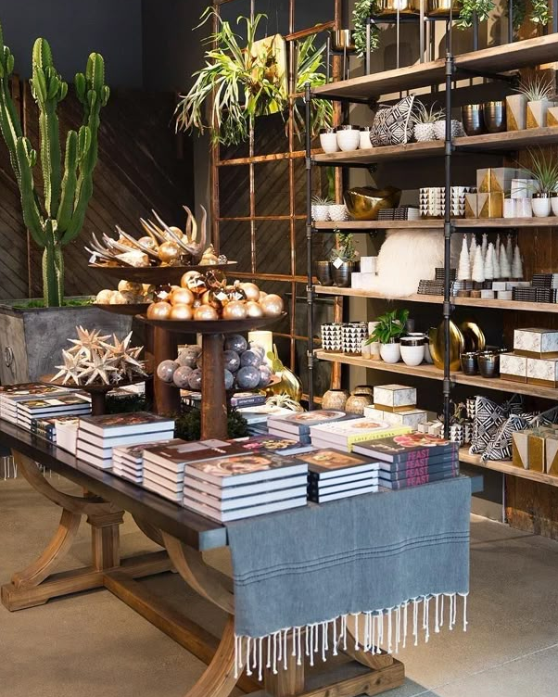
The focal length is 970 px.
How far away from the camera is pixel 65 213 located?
20.8 ft

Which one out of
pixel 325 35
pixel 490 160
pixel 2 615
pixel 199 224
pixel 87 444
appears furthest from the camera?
pixel 199 224

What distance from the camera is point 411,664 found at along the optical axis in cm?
321

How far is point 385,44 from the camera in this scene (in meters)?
5.29

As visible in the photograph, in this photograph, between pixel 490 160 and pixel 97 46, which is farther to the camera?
pixel 97 46

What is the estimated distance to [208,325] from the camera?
9.14 feet

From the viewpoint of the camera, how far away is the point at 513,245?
463 cm

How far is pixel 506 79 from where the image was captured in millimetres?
4541

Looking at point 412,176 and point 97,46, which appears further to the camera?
point 97,46

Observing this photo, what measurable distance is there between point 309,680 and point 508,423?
192 cm

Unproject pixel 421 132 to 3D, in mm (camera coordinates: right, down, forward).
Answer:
(682, -1038, 4628)

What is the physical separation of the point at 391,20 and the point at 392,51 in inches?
13.3

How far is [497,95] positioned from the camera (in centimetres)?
469

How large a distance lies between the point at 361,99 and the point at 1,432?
9.56ft

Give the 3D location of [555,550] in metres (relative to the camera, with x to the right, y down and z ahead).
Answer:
(1.26, 0.92, 4.36)

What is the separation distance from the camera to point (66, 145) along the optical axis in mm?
6436

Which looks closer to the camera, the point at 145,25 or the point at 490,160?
the point at 490,160

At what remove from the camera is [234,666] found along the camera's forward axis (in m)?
2.70

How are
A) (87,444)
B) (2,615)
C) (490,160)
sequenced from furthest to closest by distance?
(490,160) → (2,615) → (87,444)

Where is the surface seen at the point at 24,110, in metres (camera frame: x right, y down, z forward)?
(-1.72, -1.61, 6.59)

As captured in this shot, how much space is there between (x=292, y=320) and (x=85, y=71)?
2760 mm

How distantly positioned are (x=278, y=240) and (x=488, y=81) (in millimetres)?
1954

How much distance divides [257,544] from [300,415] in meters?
0.75
